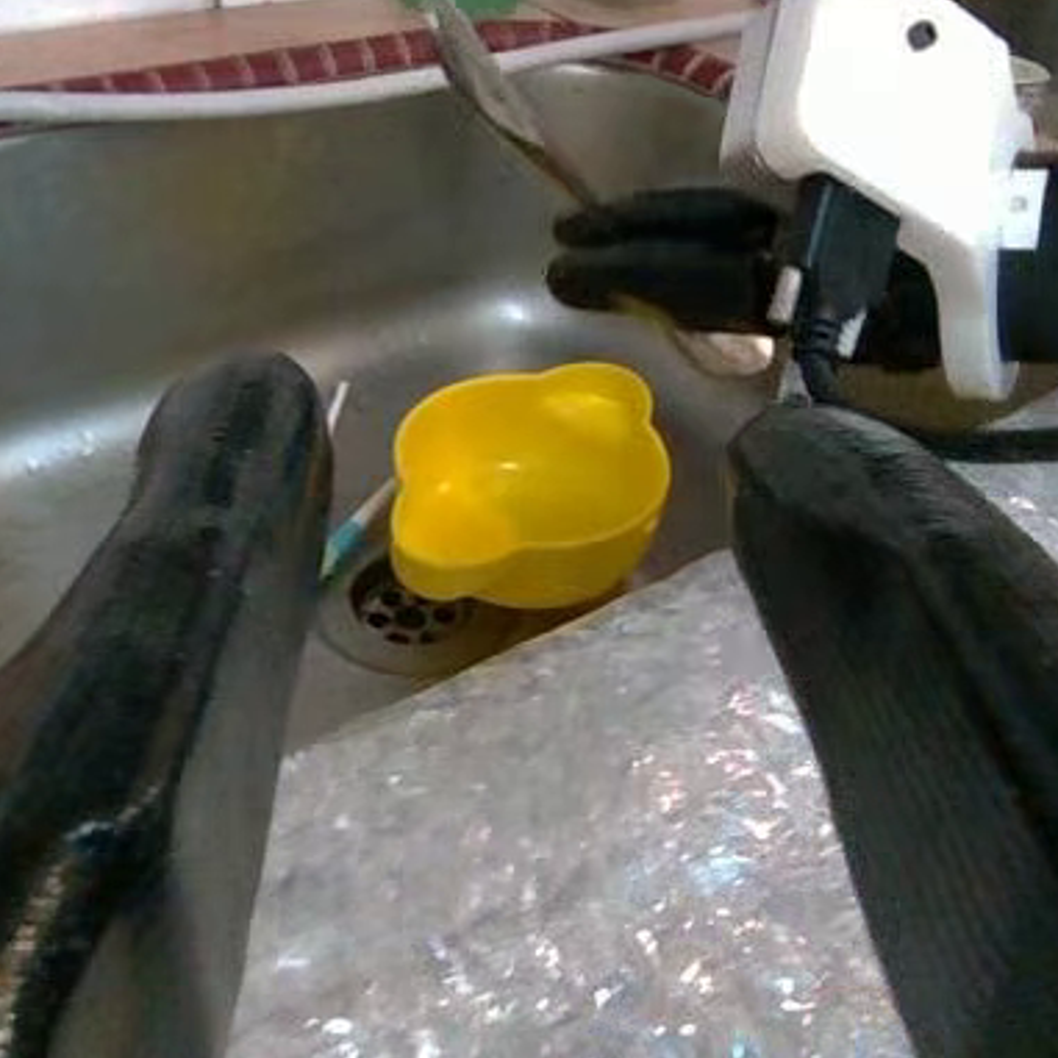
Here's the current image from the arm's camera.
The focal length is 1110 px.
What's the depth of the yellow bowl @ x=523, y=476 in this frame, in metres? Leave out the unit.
0.449
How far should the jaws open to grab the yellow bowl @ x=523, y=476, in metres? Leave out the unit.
0.105
